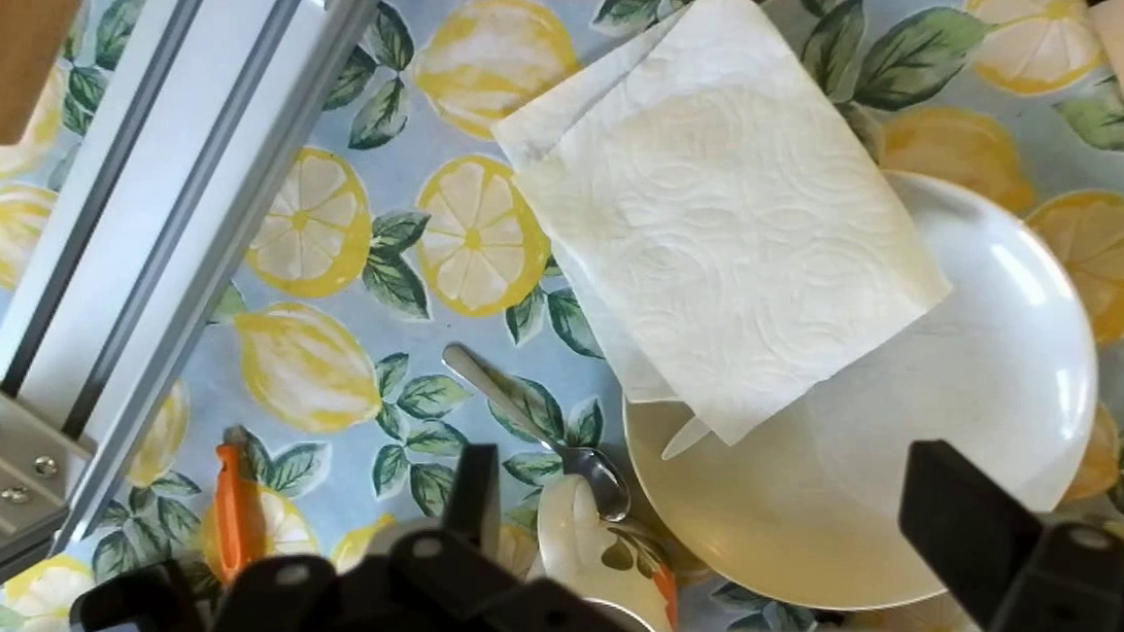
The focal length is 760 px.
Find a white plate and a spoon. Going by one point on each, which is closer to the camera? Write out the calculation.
White plate: pixel (991, 431), depth ~ 36.9 cm
Spoon: pixel (519, 407), depth ~ 41.3 cm
Compare the depths: 36.9 < 41.3
Closer: white plate
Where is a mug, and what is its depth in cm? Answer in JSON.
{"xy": [611, 566], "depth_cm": 35.4}
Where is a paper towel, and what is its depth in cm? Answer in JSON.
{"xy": [724, 214], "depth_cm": 34.5}
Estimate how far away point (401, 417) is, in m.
0.426
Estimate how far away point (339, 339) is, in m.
0.421
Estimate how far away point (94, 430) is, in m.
0.410
